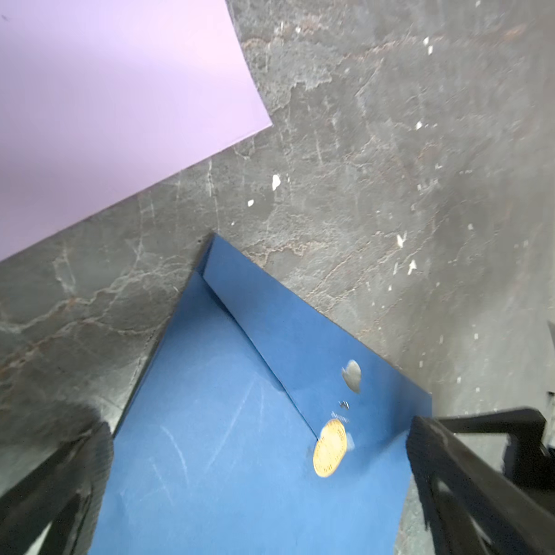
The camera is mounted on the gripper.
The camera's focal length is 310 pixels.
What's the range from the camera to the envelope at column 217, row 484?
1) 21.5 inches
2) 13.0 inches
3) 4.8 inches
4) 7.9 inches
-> 3)
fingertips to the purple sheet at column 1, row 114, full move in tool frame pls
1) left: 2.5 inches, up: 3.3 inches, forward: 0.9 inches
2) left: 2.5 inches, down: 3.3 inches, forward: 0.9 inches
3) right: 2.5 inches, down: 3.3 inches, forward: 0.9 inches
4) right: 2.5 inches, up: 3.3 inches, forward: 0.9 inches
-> 1)
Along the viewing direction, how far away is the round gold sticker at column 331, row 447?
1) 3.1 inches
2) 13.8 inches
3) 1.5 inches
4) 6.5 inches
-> 4)
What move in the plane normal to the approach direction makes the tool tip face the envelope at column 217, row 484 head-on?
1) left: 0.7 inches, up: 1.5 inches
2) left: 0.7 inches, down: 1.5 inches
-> 2)
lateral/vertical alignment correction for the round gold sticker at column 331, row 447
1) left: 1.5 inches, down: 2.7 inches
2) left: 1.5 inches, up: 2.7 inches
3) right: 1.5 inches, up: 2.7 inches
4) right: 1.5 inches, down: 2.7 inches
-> 4)
